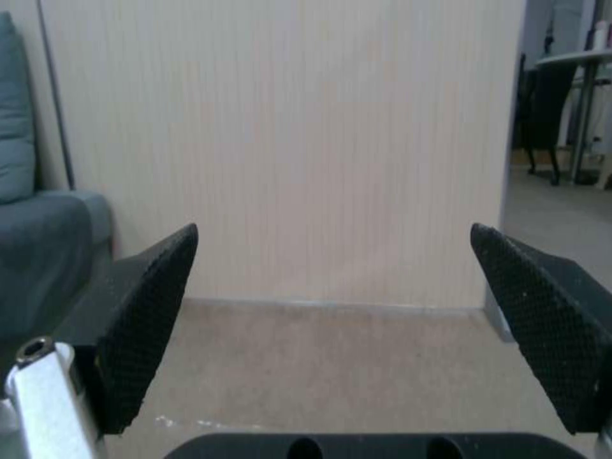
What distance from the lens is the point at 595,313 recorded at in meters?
0.074

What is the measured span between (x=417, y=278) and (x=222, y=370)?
61.6 centimetres

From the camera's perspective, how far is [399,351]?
835mm

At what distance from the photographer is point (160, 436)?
0.618 metres

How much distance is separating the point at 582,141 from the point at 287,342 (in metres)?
3.170

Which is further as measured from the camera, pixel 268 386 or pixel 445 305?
pixel 445 305

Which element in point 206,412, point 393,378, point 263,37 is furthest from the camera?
point 263,37

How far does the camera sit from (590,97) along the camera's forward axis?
261.6 cm

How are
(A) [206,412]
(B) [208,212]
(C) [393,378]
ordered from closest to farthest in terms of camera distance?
1. (A) [206,412]
2. (C) [393,378]
3. (B) [208,212]

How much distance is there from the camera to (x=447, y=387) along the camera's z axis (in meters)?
0.729

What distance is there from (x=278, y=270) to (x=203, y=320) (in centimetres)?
26.1

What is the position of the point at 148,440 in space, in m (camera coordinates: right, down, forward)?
(-0.315, 0.312, 0.611)

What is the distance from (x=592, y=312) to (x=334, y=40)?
886mm

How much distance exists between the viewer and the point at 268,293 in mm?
1034

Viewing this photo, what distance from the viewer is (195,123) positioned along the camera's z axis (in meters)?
0.940

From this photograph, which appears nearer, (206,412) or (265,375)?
(206,412)

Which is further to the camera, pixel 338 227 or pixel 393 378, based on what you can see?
pixel 338 227

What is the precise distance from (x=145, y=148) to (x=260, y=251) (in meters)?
0.433

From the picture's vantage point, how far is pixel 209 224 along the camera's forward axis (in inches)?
39.48

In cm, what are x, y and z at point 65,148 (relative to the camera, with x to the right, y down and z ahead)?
(-77.8, -19.6, 99.0)

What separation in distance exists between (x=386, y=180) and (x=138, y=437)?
2.554 ft

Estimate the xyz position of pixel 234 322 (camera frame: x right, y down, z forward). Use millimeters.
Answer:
(-220, 213, 948)

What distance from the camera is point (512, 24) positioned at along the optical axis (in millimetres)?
818
